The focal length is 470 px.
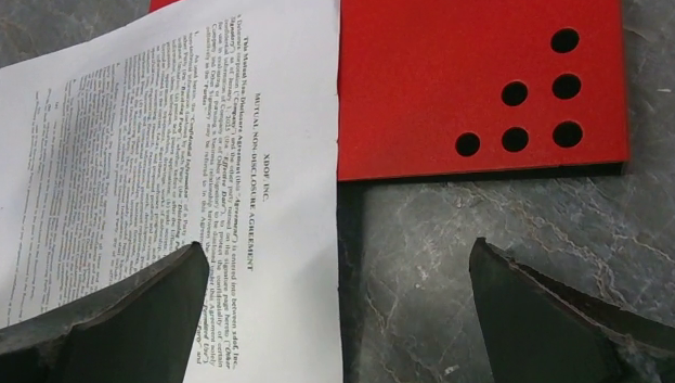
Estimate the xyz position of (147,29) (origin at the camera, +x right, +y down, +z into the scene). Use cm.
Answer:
(-10.8, -9.2, 26.9)

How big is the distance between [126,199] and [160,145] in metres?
0.037

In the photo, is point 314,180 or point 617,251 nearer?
point 617,251

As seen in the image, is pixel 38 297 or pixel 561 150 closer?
pixel 561 150

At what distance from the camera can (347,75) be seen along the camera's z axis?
18.4cm

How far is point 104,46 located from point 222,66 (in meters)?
0.115

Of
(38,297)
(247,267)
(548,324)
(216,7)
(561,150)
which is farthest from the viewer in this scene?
(38,297)

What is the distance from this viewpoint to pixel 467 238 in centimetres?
16.5

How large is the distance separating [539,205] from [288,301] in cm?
10.2

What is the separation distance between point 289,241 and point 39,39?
276 millimetres

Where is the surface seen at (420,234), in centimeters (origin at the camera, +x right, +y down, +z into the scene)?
(3.1, 1.6, 17.3)

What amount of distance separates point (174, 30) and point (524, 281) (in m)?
0.223

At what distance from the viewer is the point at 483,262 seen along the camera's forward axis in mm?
135

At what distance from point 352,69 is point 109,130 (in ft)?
0.542

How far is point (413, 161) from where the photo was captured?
16.2cm

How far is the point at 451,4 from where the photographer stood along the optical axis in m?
0.166

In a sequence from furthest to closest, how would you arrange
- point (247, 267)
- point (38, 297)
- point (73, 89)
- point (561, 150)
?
point (73, 89) → point (38, 297) → point (247, 267) → point (561, 150)

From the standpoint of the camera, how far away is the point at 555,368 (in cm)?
9.0

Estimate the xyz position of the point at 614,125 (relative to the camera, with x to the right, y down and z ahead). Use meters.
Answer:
(0.078, -0.019, 0.131)

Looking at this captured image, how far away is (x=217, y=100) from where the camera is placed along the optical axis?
0.740 ft

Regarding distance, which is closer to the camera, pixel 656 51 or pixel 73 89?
pixel 656 51

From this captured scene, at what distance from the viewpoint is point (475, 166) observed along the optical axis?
0.491ft

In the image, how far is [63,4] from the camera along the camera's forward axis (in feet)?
1.084
